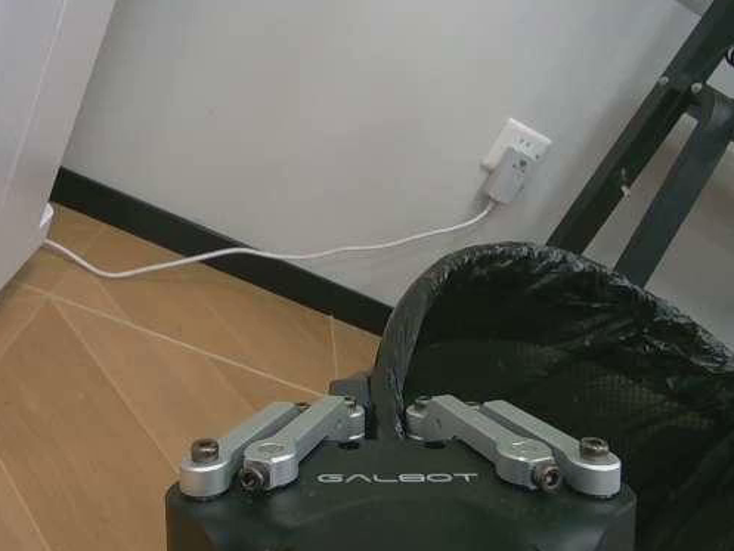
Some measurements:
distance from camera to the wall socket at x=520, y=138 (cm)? That's 92 cm.
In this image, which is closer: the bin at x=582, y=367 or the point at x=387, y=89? Looks like the bin at x=582, y=367.
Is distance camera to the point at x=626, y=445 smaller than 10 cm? No
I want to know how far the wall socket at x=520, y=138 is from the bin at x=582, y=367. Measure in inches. Roughly 27 in.
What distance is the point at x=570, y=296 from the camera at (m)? Around 0.27 m.
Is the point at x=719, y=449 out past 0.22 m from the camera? Yes
